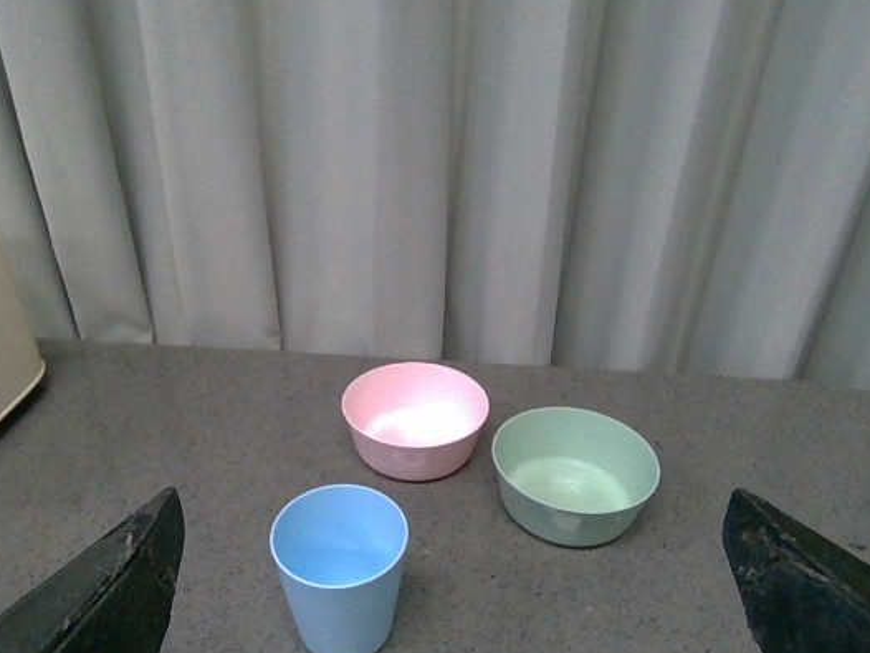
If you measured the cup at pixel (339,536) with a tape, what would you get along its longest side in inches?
Approximately 4.0 in
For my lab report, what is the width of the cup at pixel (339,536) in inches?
Approximately 2.8 in
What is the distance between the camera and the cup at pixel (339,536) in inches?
Approximately 16.1 in
